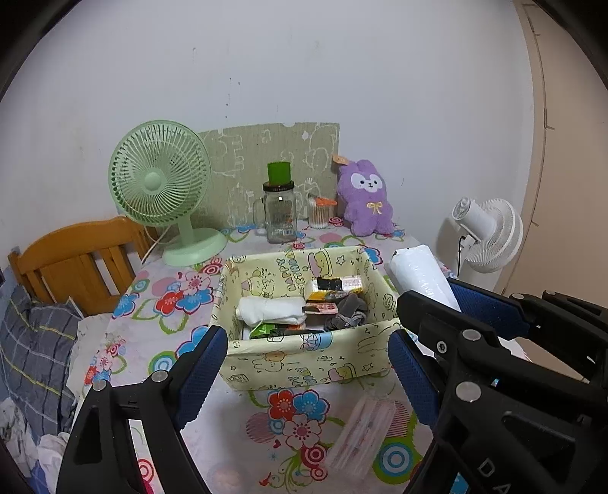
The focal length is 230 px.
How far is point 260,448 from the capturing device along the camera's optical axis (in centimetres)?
18.5

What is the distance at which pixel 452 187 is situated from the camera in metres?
0.733

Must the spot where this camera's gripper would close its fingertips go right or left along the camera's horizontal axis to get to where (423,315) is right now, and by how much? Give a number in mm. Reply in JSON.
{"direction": "right", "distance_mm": 50}

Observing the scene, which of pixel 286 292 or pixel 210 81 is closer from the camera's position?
pixel 286 292

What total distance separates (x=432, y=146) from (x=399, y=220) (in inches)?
11.55

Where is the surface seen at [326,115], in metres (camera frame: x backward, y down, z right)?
(-0.540, -0.407, 0.055)

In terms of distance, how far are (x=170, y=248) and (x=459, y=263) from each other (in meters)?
0.923

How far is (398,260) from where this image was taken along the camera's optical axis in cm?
11.6

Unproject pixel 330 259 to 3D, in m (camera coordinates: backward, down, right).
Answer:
(-0.331, -0.008, 0.034)

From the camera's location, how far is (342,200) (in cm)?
65.6

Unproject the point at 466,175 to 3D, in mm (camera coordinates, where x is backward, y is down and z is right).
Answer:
(-716, -356, 628)

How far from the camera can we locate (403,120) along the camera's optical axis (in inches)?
22.67

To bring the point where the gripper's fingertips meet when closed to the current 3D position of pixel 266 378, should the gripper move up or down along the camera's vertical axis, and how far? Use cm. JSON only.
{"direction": "down", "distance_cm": 8.5}

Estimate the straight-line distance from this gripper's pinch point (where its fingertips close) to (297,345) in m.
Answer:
0.073

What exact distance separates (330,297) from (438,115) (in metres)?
0.735

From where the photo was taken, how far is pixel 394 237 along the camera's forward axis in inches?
22.70

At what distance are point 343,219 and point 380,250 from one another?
0.195m

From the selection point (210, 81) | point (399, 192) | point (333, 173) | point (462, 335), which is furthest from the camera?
point (399, 192)

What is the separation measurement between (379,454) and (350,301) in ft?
0.627

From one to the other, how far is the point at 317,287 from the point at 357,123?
524mm

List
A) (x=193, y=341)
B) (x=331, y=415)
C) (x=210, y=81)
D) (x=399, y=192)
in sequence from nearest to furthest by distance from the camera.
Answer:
(x=331, y=415) < (x=193, y=341) < (x=210, y=81) < (x=399, y=192)

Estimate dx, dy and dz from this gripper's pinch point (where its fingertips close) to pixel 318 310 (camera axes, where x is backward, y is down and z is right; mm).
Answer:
(-146, 18, 14)

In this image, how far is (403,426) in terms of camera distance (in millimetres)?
198

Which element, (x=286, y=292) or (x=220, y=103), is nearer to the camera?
(x=286, y=292)

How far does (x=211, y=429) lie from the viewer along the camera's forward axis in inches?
7.82

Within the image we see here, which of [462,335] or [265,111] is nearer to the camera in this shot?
[462,335]

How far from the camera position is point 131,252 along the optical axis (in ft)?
1.971
